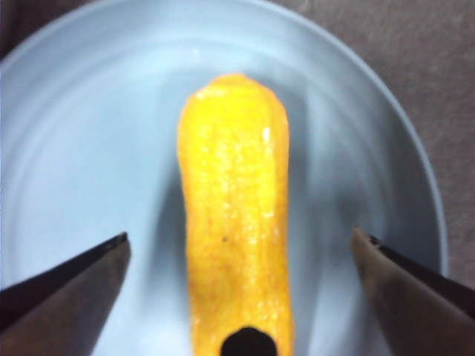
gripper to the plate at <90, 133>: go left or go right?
left
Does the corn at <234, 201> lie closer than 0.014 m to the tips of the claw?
nope
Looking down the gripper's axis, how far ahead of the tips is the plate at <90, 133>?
3.6 cm
